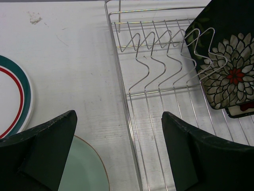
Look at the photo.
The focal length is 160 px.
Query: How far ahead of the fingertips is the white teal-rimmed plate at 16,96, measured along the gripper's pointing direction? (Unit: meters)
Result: 0.100
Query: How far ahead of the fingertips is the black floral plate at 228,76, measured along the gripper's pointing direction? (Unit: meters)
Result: 0.125
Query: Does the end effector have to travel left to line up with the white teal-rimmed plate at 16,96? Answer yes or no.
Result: yes
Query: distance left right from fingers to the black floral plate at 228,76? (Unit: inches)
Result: right by 7.6
